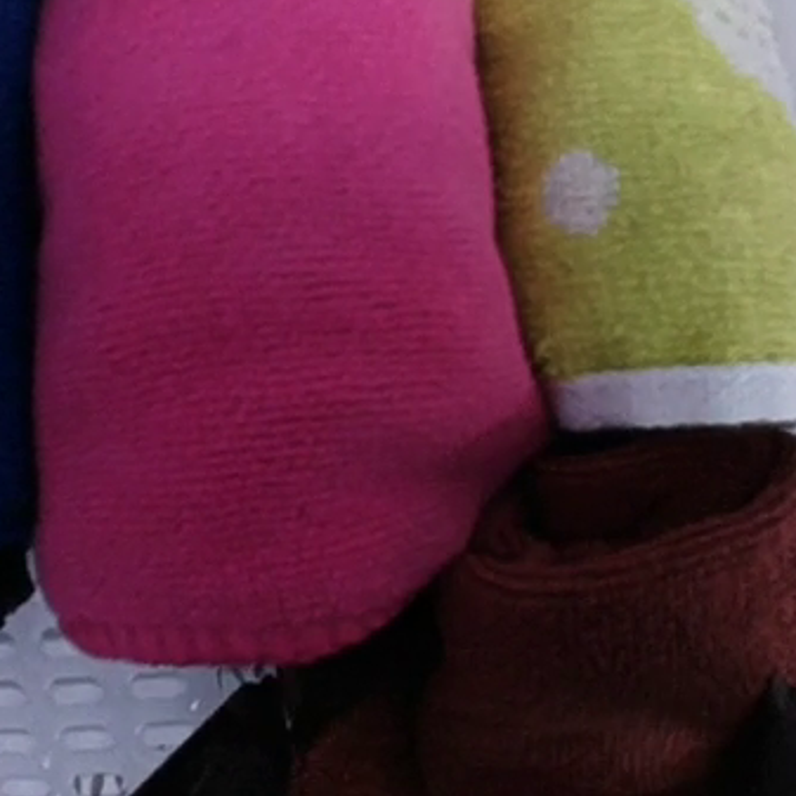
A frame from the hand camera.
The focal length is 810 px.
Input: Measure the sideways offset of the green towel at (660, 239) from the jaws. In m, please. Count right as positive.
Output: +0.016
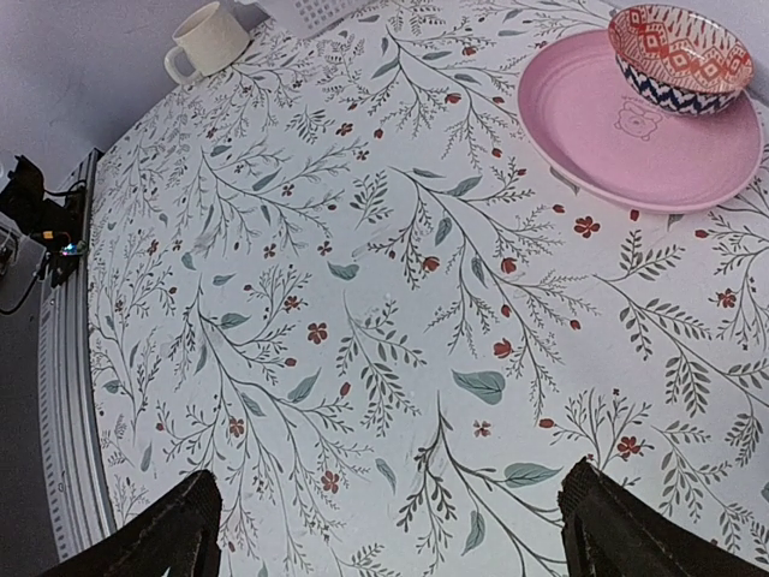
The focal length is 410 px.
Input: Measure the sideways offset of the thick lip at (698, 17) from the jaws. In m, please. Positive means right.
Output: +0.251
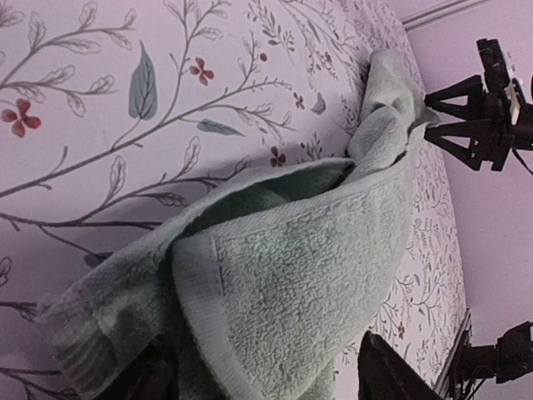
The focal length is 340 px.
Input: Measure the sideways offset of the towel at (274, 269) from the jaws. In m, please. Use signs: + is right.
Output: +0.002
